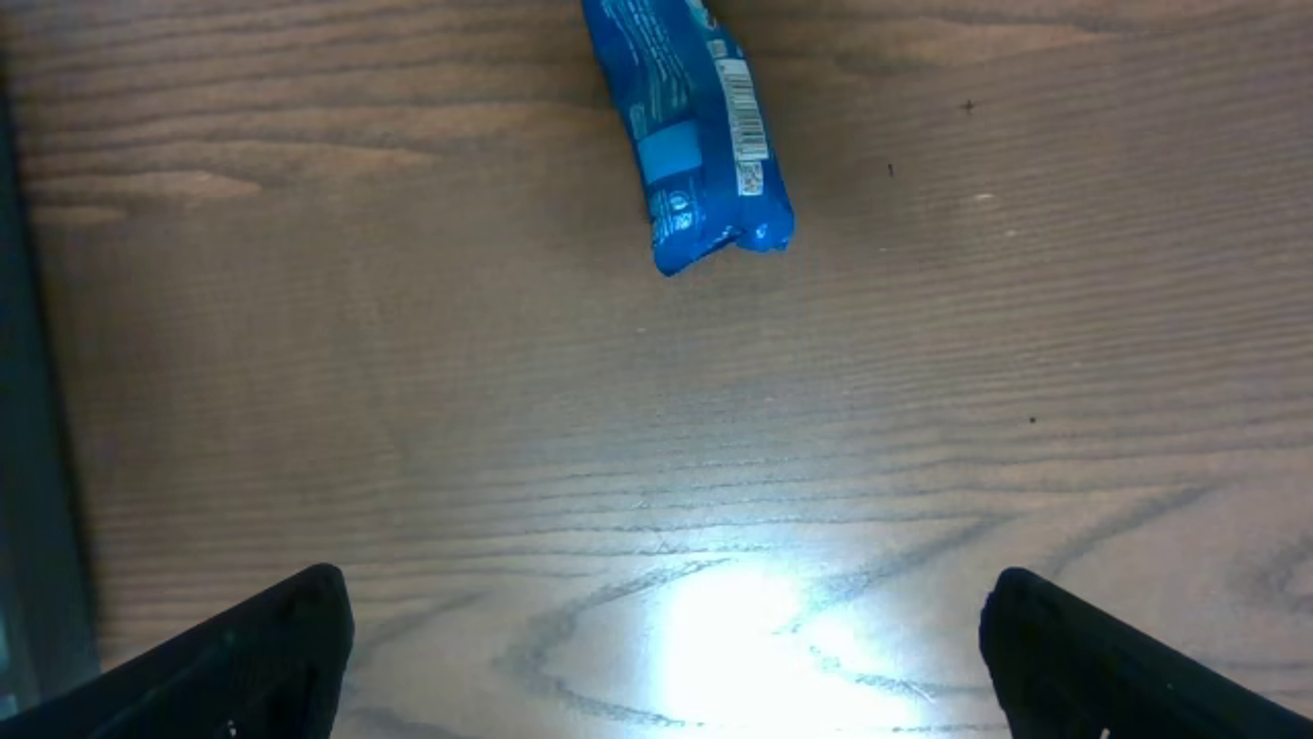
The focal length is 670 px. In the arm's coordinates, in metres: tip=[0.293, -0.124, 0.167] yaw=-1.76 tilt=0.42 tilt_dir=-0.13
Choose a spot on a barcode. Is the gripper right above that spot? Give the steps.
Barcode: at (735, 79)
Going straight down, the gripper lands at: (671, 438)
Gap right in the picture ~ 0.022 m
Gap up in the picture ~ 0.131 m
Picture right, in the arm's axes = (cos(yaw), sin(yaw)) = (cos(-1.76), sin(-1.76)) = (-0.188, -0.982)
Picture up, in the arm's axes = (-sin(yaw), cos(yaw)) = (0.982, -0.188)
Move = gap right * picture right + gap up * picture up = 0.022 * (-0.188, -0.982) + 0.131 * (0.982, -0.188) = (0.125, -0.046) m
Target = tip + move = (0.293, -0.124) + (0.125, -0.046) = (0.418, -0.170) m
Length of the move = sqrt(0.125**2 + (-0.046)**2) = 0.133 m
Lined up (within 0.02 m)? 0.133 >= 0.02, so no
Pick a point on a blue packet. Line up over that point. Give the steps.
Blue packet: at (667, 52)
Going straight down, the gripper lands at: (671, 438)
Gap right in the picture ~ -0.002 m
Gap up in the picture ~ 0.141 m
Picture right, in the arm's axes = (cos(yaw), sin(yaw)) = (cos(-1.76), sin(-1.76)) = (-0.188, -0.982)
Picture up, in the arm's axes = (-sin(yaw), cos(yaw)) = (0.982, -0.188)
Move = gap right * picture right + gap up * picture up = -0.002 * (-0.188, -0.982) + 0.141 * (0.982, -0.188) = (0.139, -0.025) m
Target = tip + move = (0.293, -0.124) + (0.139, -0.025) = (0.432, -0.149) m
Length of the move = sqrt(0.139**2 + (-0.025)**2) = 0.141 m
Lined up to begin with (within 0.02 m)? 0.141 >= 0.02, so no
